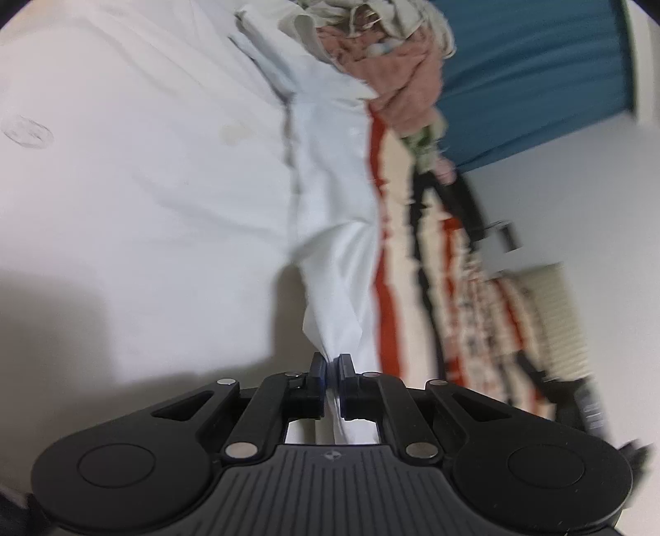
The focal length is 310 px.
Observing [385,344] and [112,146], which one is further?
[385,344]

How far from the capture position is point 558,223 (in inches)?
57.07

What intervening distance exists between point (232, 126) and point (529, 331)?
1.47 m

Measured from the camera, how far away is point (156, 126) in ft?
0.56

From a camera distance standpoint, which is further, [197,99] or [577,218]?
[577,218]

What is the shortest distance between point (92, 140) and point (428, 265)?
645 mm

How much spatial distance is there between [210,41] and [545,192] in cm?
203.7

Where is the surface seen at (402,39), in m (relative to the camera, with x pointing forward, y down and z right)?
(0.867, -0.933, 0.271)

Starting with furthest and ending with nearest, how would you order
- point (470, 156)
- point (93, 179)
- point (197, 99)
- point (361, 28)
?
point (470, 156)
point (361, 28)
point (197, 99)
point (93, 179)

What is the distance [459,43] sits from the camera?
1159mm

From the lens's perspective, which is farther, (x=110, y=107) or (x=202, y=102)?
(x=202, y=102)

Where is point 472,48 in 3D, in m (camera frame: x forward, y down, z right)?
(1.173, -1.300, 0.777)

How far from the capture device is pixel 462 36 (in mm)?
1120

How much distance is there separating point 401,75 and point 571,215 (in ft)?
4.38

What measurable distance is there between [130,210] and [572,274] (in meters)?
1.86

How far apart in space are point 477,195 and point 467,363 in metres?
1.56

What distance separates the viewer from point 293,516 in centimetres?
4.2

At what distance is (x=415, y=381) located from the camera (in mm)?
426

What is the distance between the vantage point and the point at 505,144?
173.4 centimetres

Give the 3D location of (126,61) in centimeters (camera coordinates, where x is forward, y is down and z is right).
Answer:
(14.5, -17.1, -15.7)

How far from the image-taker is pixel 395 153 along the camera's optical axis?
673mm

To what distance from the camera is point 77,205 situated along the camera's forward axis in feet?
0.40

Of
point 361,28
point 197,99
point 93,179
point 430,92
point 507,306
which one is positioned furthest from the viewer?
point 507,306
